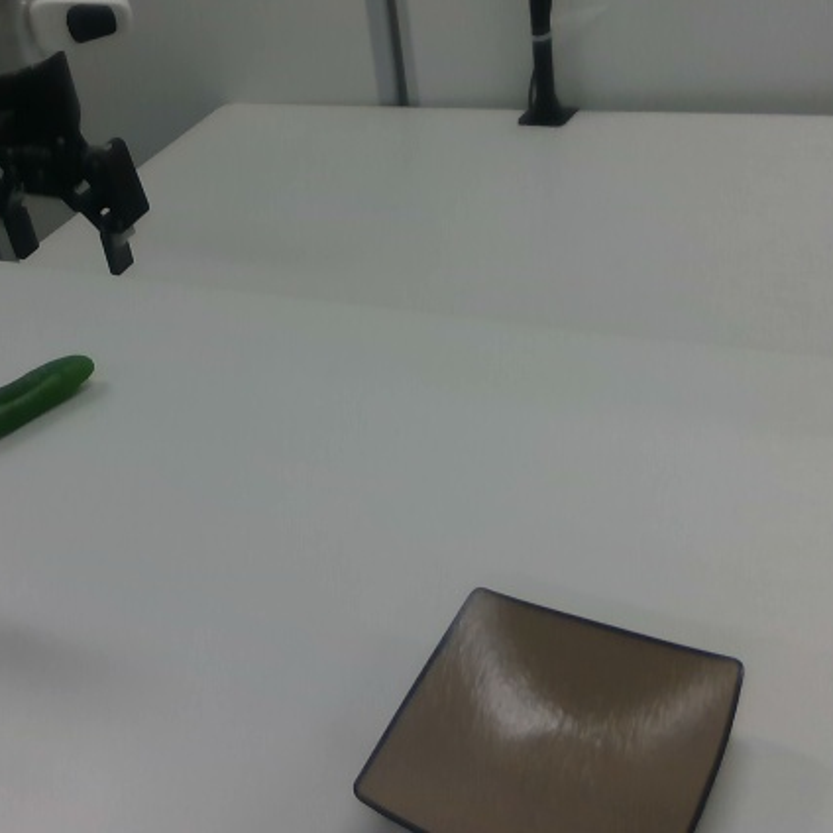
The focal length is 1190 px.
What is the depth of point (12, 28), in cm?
76.9
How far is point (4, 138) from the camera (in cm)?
81.7
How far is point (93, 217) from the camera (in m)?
0.859
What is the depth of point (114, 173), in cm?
83.1
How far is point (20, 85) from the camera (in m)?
0.795
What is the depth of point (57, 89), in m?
0.815
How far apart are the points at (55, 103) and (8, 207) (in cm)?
11.4
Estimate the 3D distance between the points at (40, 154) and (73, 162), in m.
0.028
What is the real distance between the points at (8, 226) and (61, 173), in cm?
8.9
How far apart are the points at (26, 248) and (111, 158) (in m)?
0.142
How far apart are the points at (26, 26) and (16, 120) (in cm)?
6.6
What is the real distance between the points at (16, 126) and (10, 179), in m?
0.065
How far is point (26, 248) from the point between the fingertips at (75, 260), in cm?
4.4
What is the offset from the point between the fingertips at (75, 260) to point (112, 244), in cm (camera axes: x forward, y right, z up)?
-4.2, 3.5, 0.8
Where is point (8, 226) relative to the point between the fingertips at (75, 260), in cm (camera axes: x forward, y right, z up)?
-0.5, -5.0, 2.5
